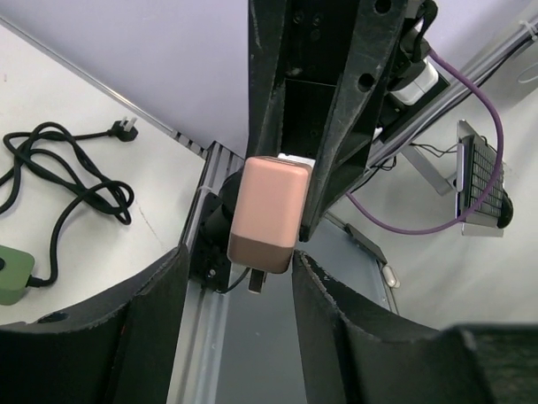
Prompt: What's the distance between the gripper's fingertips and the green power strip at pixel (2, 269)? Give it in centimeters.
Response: approx. 29.3 cm

